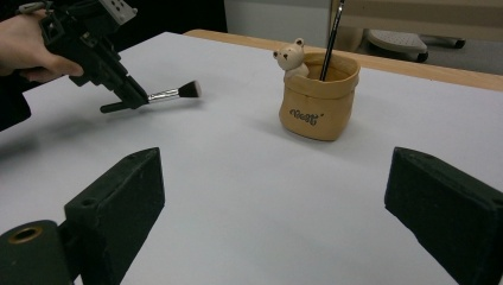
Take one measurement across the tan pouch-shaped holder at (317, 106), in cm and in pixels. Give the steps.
Physical size ≈ 7.0 cm
Edges: (285, 88), (351, 102)
Size in pixels = √((351 − 285)² + (102 − 88)²) = 67 px
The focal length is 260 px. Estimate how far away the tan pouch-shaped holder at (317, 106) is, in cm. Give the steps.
Distance = focal length × physical size / size in pixels = 260 × 7.0 / 67 = 27.2 cm
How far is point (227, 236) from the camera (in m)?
0.218
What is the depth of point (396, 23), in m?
1.260
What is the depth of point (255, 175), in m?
0.266
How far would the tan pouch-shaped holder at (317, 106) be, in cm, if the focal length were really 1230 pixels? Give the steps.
Distance = focal length × physical size / size in pixels = 1230 × 7.0 / 67 = 128.5 cm
